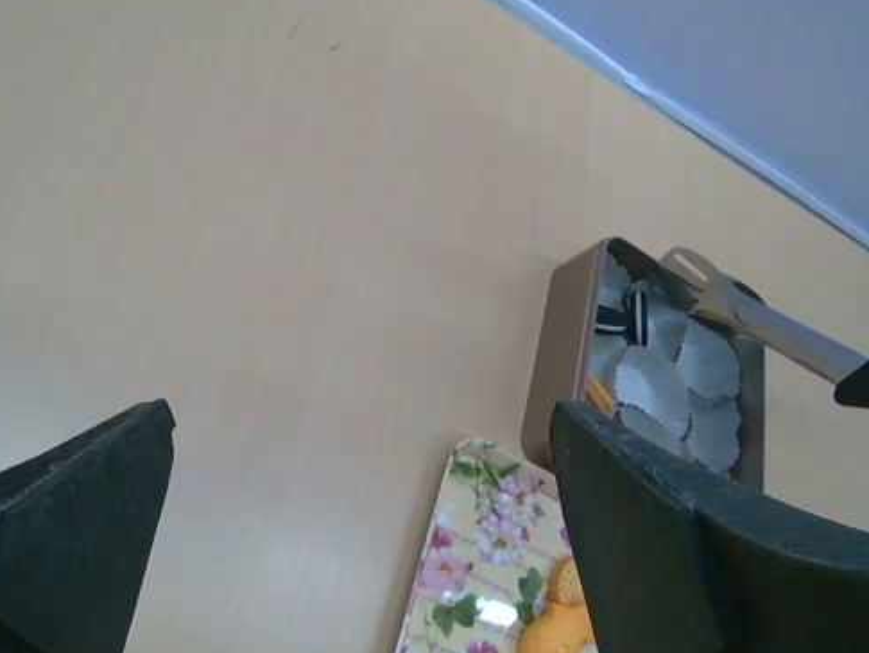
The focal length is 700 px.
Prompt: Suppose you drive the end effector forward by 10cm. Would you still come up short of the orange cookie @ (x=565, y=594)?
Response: No.

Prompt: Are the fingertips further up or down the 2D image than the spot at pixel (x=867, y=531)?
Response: Up.

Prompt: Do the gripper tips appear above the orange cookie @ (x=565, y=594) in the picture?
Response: Yes.

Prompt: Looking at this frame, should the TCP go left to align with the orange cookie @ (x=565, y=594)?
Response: No.

